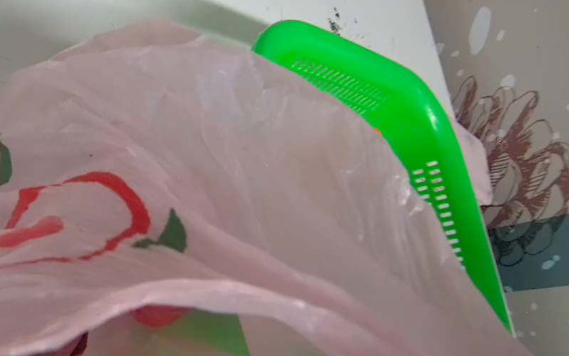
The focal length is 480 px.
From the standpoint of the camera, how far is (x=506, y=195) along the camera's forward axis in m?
0.848

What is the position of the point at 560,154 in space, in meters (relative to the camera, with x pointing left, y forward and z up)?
(-0.347, 0.812, 0.026)

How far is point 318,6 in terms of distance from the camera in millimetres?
600

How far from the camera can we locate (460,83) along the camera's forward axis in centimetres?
89.7

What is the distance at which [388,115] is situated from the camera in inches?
18.79

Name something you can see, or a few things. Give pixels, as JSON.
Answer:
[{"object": "plastic bag", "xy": [180, 136]}]

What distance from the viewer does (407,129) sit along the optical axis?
0.487m

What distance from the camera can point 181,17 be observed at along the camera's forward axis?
0.406 m

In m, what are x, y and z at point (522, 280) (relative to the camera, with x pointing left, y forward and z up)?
(-0.314, 0.827, -0.139)

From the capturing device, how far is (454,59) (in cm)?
90.5

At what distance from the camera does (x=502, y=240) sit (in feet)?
2.778
